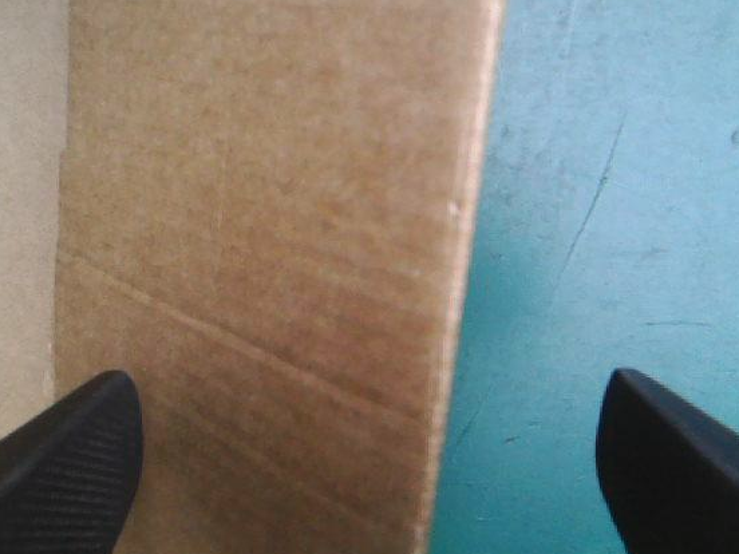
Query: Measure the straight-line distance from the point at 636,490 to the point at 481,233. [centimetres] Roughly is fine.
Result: 9 cm.
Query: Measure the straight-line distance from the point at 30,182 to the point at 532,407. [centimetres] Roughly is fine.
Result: 16 cm.
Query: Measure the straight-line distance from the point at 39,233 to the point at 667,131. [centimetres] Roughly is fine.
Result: 18 cm.
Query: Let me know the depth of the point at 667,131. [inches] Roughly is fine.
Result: 7 in.
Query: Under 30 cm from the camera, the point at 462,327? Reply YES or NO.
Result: YES.
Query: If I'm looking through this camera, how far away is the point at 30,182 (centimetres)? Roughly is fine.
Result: 19 cm.
